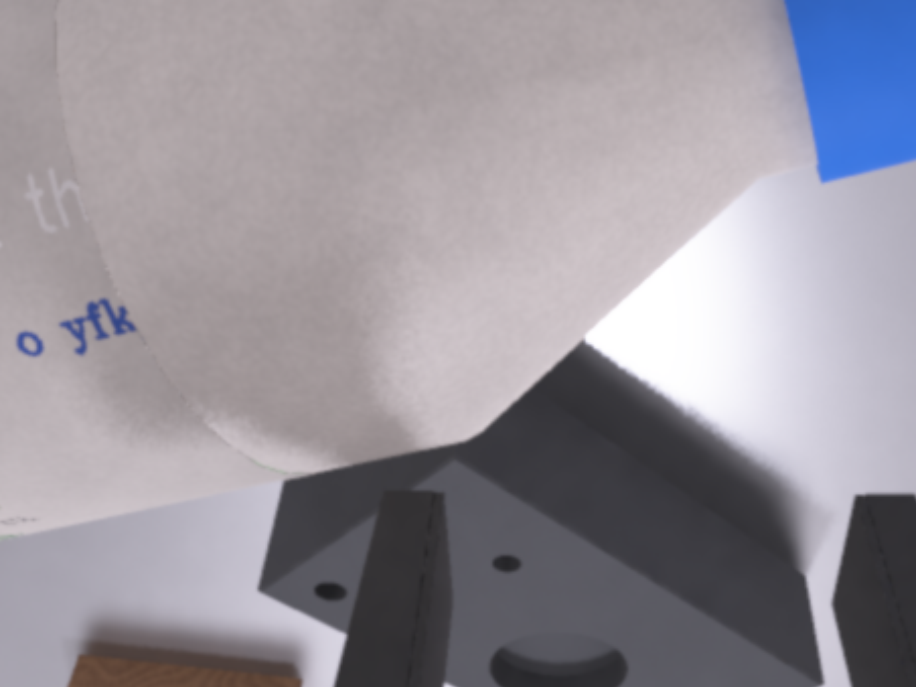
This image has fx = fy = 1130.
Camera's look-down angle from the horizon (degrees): 46
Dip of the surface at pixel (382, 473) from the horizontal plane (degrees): 90
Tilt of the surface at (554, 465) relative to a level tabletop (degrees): 90
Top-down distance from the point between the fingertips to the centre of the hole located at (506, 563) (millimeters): 46
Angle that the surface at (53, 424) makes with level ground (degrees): 1
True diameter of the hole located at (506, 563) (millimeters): 5
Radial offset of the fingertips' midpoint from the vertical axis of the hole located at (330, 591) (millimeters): 71
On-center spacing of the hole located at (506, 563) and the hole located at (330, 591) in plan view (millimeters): 32
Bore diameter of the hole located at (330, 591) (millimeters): 6
